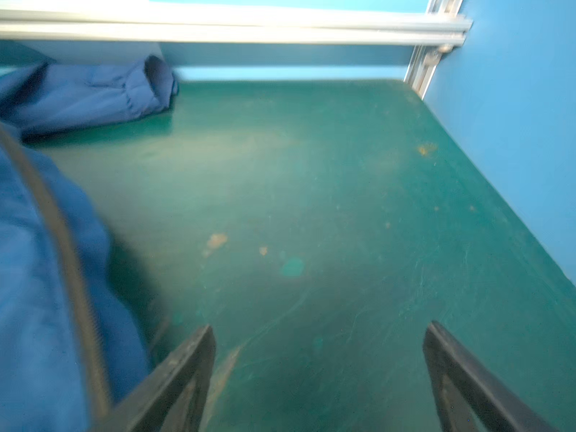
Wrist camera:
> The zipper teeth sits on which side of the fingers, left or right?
left
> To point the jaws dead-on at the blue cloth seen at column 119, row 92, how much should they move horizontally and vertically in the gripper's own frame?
22.9 centimetres left / 6.1 centimetres up
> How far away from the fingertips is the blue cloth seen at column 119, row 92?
about 34.7 centimetres
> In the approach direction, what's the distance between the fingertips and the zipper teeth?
about 7.0 centimetres
